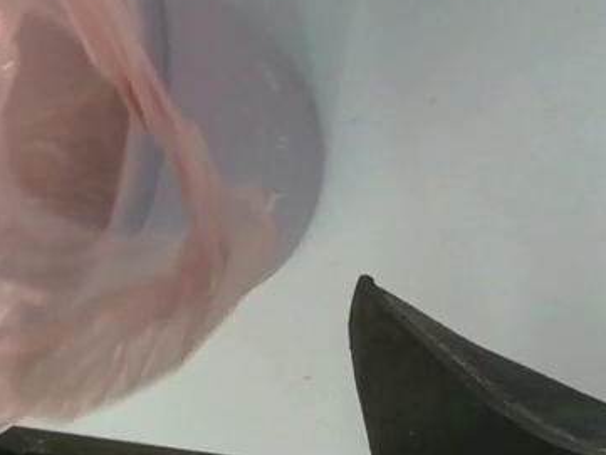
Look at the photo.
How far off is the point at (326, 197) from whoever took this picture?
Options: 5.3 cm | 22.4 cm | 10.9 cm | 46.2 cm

46.2 cm

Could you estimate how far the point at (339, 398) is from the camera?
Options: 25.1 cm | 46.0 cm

46.0 cm

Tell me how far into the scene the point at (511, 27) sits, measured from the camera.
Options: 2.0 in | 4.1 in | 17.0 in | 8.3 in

17.0 in

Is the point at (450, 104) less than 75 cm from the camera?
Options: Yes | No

Yes

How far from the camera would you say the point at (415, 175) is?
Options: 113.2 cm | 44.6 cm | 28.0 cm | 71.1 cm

44.6 cm

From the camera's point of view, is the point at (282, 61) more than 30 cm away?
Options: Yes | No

Yes

